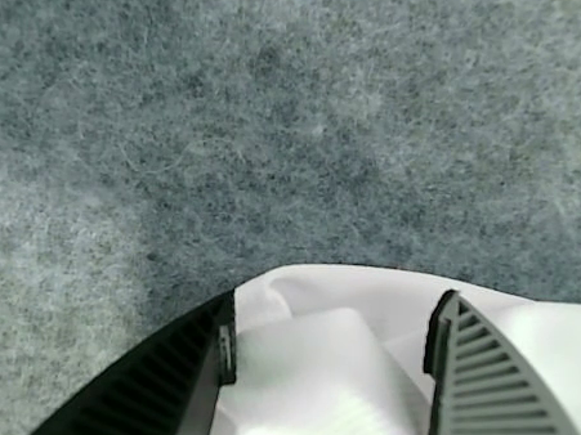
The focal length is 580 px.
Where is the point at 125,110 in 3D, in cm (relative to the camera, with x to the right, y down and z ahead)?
(-3.7, -2.4, 13.1)

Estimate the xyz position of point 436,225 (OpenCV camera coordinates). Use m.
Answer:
(0.035, 0.002, 0.144)

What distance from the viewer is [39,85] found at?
0.414 feet

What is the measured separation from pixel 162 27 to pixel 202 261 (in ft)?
0.182

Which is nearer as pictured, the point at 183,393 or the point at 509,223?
the point at 183,393

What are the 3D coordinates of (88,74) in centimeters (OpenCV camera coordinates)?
(-4.5, -3.2, 12.7)

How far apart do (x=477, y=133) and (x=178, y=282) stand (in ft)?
0.262

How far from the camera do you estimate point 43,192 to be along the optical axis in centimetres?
13.3

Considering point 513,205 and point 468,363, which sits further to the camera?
point 513,205

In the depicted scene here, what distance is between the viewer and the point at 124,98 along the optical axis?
13.1cm

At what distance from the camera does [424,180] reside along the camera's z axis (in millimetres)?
142

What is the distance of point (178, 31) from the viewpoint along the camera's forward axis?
128mm

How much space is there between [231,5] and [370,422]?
0.324 ft

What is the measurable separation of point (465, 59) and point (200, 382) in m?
0.091

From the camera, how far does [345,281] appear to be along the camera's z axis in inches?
5.41

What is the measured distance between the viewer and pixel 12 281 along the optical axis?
0.454 feet

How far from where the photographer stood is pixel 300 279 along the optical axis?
5.41 inches

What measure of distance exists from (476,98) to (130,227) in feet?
0.283

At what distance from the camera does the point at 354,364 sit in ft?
0.446

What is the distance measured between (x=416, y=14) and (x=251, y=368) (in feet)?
0.291
